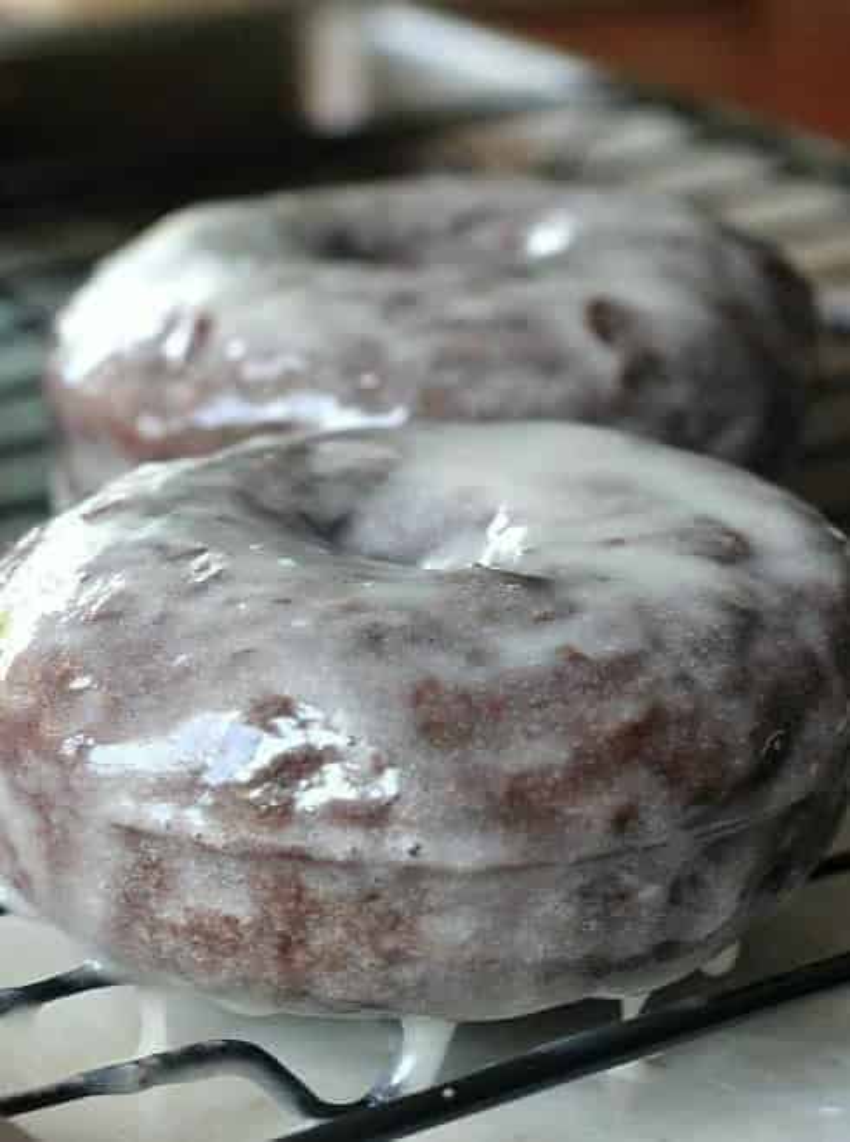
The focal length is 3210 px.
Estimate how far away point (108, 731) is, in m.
0.266
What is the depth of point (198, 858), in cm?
26.4
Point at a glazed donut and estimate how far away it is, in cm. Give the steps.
Pixel: (432, 325)
Endpoints: (58, 335), (812, 315)
Apparent size = sqrt((812 - 58)**2 + (335 - 315)**2) = 754 px
Actual size ~ 8.3 cm
Distance from the camera = focal length * actual size / apparent size = 3210 * 8.3 / 754 = 35.3 cm
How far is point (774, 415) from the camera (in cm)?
35.8
